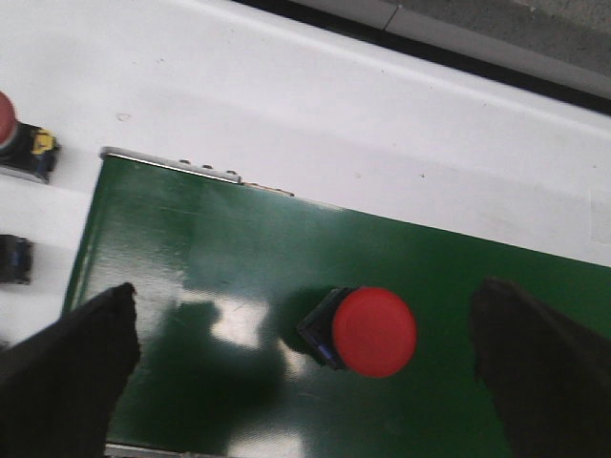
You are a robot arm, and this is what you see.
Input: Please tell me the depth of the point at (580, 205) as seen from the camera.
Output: about 404 millimeters
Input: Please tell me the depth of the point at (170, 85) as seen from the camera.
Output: about 348 millimeters
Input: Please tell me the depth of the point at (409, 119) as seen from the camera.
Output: about 387 millimeters
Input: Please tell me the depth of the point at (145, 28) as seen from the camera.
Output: about 354 millimeters
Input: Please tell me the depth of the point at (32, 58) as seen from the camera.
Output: about 331 millimeters
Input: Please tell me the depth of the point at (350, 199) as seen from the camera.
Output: about 359 millimeters
